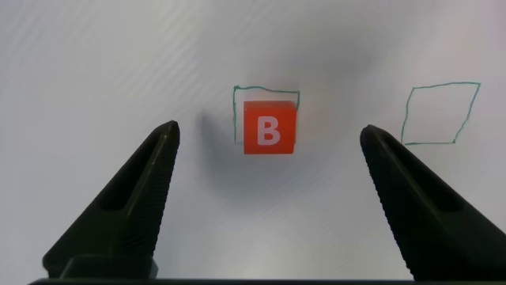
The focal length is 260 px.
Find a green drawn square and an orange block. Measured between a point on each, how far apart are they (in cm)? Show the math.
Green drawn square: pixel (452, 83), depth ≈ 15.5 cm
Orange block: pixel (269, 115), depth ≈ 14.4 cm
Gap across the image ≈ 11.5 cm
Depth gap = 15.5 - 14.4 = 1.1 cm
Straight-line distance = sqrt(gap across the image^2 + depth gap^2) = sqrt(11.5^2 + 1.1^2) = 11.6 cm
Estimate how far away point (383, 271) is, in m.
0.216
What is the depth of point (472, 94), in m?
0.158
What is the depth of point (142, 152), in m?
0.101
